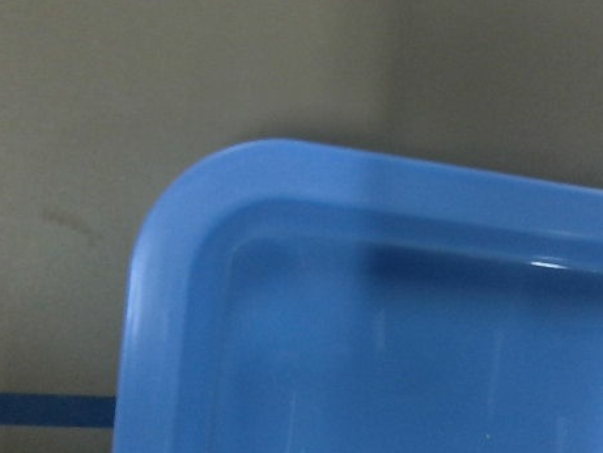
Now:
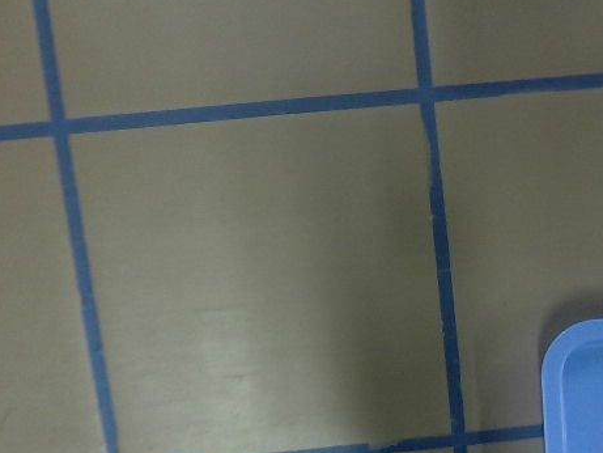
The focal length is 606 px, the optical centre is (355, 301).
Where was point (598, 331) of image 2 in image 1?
[281, 179]
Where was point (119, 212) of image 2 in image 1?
out of view
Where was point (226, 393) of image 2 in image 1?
out of view
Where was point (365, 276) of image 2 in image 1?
out of view
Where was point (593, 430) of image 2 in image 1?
[266, 423]
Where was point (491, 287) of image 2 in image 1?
[62, 32]
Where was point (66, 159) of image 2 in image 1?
out of view
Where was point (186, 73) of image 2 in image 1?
out of view
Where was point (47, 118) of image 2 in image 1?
out of view
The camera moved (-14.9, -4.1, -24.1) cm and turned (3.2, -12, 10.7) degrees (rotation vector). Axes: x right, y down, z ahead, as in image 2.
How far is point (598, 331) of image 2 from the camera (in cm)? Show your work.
Same point in image 1: (281, 179)
Lens distortion: small
Without the rotation = (281, 179) rotated by (-3.2, 12, -10.7) degrees = (390, 218)
Parallax in x = 390 − 598 = -208 px
Pixels from centre = 390 − 355 = 35 px
Depth = (focal length × move right − pixels from centre × move ahead) ÷ parallax = (606 × (-14.9) − 35 × (-24.1)) ÷ (-208) = (-9029.4 − (-843.5)) ÷ (-208) = -8185.9 ÷ (-208) = 39.4 cm
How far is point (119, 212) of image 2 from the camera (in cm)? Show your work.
Same point in image 1: out of view, so can't triangulate
Depth by eye ≈ 40.7 cm
